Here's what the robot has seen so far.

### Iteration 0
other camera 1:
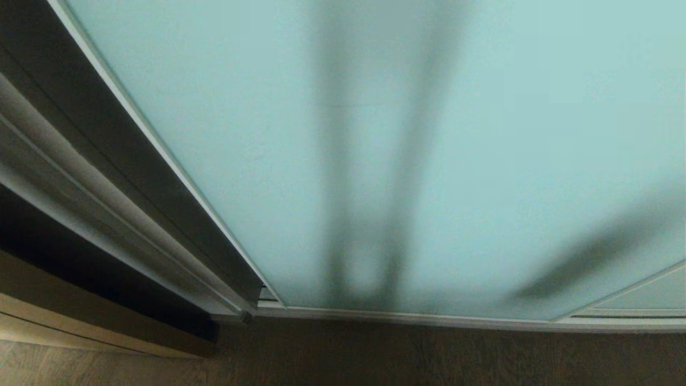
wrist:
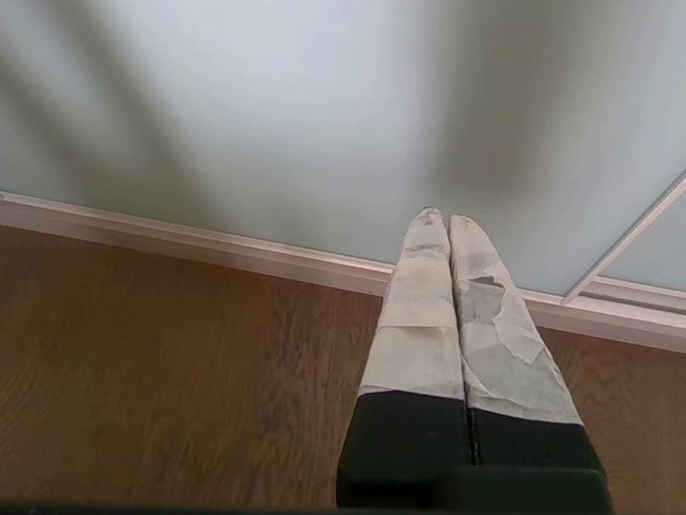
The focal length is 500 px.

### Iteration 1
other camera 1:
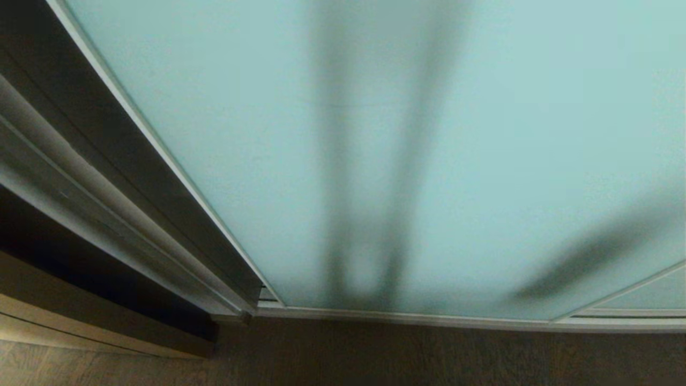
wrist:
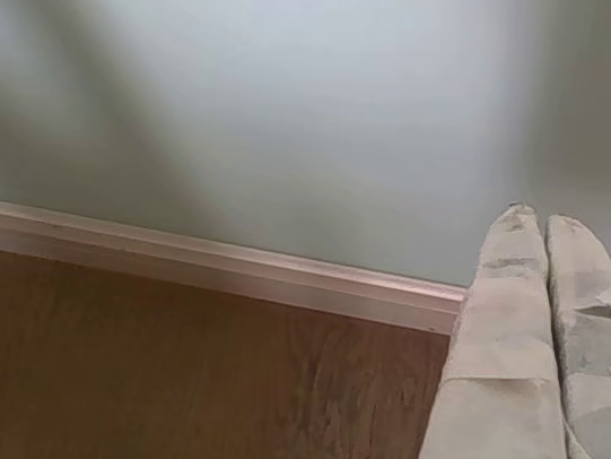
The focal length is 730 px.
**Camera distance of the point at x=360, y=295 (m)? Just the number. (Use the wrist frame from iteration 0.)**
0.840

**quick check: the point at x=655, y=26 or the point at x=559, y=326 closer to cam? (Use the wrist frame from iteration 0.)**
point at x=655, y=26

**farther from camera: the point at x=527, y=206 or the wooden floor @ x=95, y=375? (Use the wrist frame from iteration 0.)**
wooden floor @ x=95, y=375

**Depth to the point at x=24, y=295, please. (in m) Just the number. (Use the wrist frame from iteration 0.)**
0.843

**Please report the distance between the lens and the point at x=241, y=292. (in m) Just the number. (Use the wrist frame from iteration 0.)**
0.842

